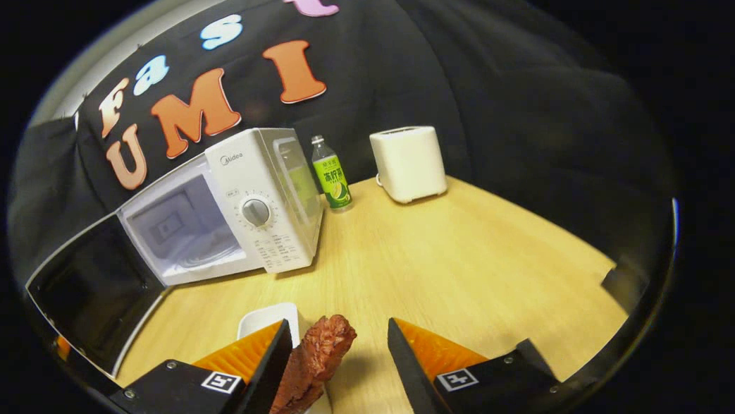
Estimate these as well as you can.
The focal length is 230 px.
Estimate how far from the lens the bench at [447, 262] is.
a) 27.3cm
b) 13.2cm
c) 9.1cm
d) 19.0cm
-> a
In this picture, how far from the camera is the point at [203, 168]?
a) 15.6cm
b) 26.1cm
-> b
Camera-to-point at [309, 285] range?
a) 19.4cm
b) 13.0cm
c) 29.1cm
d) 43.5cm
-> c
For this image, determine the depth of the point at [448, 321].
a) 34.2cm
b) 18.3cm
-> b
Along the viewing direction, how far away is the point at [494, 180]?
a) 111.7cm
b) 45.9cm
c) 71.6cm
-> c
